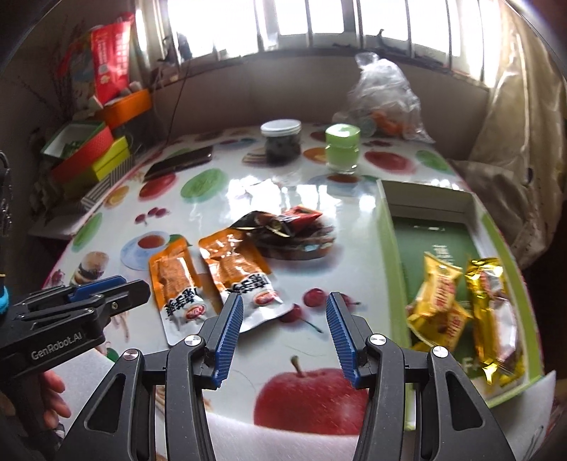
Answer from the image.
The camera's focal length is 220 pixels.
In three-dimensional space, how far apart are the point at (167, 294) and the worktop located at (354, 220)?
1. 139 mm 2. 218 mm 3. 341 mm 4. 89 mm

2.

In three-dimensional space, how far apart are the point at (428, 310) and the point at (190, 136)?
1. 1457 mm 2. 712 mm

2.

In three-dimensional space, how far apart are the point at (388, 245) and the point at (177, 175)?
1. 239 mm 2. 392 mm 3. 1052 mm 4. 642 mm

2.

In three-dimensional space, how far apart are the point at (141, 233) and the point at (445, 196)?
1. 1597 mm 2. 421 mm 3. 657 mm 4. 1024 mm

2.

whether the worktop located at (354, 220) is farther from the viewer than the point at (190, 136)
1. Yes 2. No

2.

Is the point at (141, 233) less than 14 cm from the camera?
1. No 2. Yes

1.

